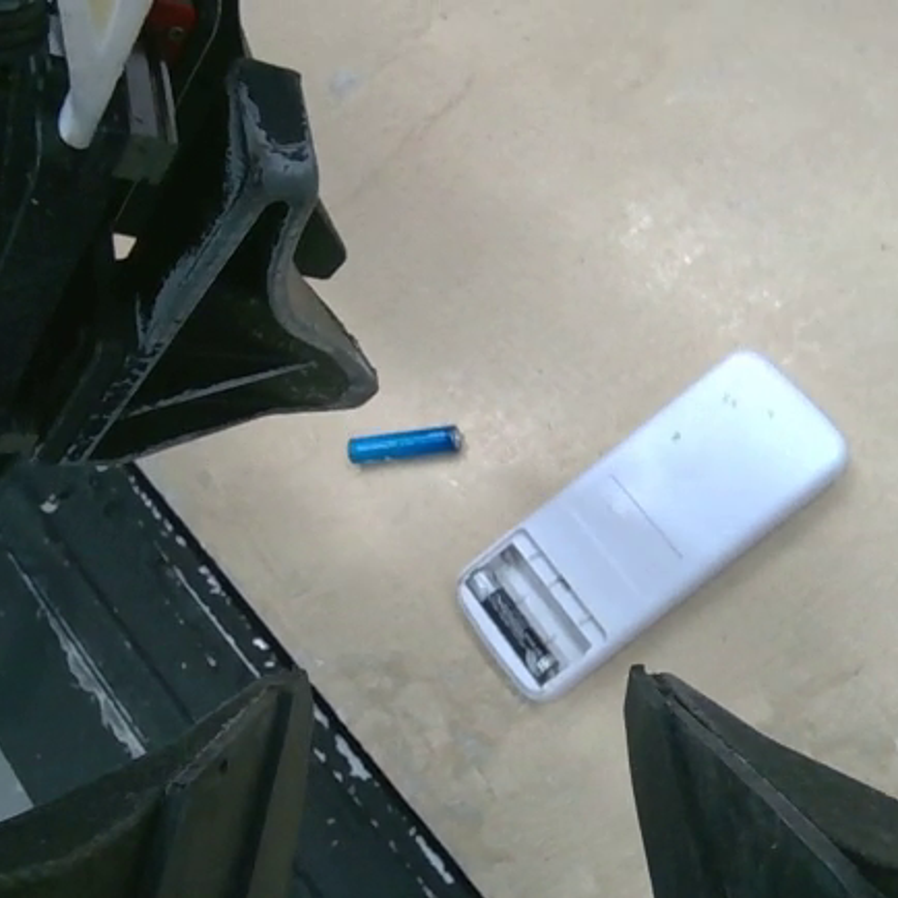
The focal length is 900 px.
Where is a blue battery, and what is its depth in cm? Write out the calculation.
Position in the image: (416, 443)
Endpoints: (348, 452), (461, 437)
Span in the image = √((461 − 348)² + (452 − 437)²) = 114 px
Actual span ≈ 4.4 cm
Depth = focal length × actual span / span in the image = 900 × 4.4 / 114 = 34.7 cm
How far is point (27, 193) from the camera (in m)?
0.124
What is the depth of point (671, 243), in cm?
33.7
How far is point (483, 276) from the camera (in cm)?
35.6
